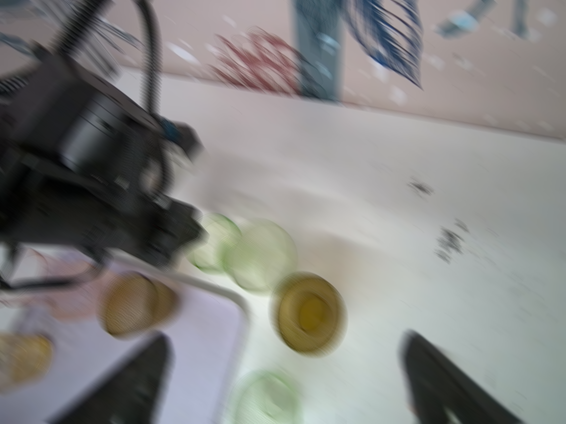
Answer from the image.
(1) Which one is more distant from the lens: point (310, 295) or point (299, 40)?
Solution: Point (299, 40).
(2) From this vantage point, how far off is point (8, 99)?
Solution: 14.2 cm.
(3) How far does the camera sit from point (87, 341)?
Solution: 38.7 cm.
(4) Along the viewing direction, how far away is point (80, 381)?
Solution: 36.8 cm.
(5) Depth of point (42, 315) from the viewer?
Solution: 41.6 cm.
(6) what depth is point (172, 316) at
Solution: 37.0 cm.
